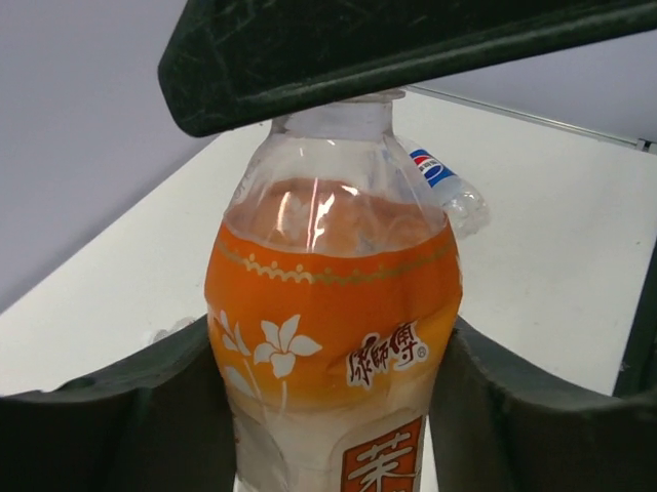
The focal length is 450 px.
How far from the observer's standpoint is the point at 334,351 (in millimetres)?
86

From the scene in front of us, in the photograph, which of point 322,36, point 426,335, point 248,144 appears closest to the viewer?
point 322,36

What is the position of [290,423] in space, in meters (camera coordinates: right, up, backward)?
(-0.008, -0.038, -0.095)

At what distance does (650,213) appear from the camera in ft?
1.91

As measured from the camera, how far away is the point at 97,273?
0.64m

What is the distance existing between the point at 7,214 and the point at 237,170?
1.037ft

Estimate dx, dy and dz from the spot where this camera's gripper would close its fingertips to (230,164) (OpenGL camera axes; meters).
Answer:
(-0.167, 0.156, -0.610)

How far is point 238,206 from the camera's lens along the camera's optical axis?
0.303 feet

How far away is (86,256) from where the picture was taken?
661 millimetres

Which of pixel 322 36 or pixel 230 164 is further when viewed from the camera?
pixel 230 164

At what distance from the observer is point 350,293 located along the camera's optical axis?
0.273 feet

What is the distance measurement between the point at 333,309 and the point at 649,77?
0.80m

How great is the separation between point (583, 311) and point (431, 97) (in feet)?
1.58

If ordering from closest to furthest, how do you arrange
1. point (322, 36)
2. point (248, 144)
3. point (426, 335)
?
point (322, 36)
point (426, 335)
point (248, 144)

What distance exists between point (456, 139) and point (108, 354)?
23.51 inches

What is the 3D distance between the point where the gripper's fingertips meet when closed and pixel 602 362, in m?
0.44

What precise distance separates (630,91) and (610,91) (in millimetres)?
29

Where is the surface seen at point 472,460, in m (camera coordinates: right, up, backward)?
(0.023, -0.035, -0.069)

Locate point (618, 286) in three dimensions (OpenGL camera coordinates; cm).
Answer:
(35.3, -4.9, -51.6)

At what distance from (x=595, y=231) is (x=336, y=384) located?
60.4 centimetres

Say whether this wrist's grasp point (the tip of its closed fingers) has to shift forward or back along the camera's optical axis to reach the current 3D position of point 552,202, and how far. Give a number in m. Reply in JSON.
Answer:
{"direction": "forward", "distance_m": 0.467}

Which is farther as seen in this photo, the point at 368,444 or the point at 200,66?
the point at 368,444

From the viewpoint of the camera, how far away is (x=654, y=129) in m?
0.69

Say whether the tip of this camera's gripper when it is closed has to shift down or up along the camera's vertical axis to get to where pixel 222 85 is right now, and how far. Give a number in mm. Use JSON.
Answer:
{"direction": "up", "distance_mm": 44}

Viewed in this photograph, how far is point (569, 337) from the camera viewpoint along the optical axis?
48.4 centimetres

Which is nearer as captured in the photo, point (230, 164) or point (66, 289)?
point (66, 289)

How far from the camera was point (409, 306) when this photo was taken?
0.09 metres
